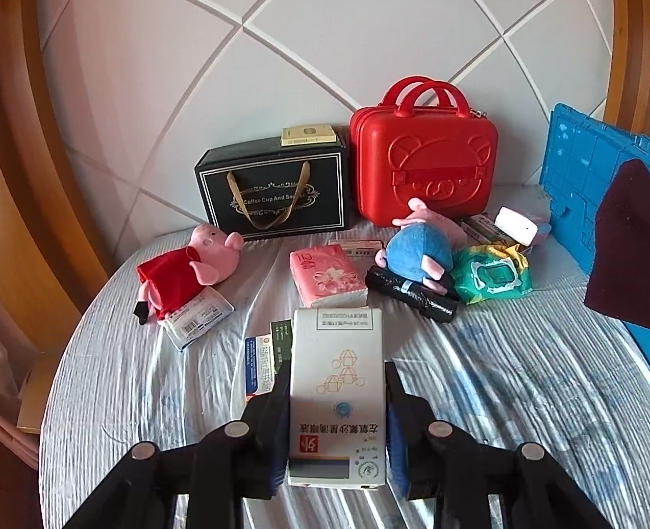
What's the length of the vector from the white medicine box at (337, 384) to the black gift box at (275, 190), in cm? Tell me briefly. The distance is about 50.4 cm.
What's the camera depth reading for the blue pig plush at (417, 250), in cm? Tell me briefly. Around 44.8 cm.
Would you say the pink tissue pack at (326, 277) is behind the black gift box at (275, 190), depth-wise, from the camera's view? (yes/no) no
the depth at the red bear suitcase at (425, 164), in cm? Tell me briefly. It's roughly 52.8 cm from the lens.
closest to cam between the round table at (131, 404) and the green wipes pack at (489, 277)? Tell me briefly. The round table, by the look of it.
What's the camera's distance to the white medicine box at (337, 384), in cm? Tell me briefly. Looks like 9.3 cm.
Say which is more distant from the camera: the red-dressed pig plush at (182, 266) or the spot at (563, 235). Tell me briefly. My answer is the spot at (563, 235).
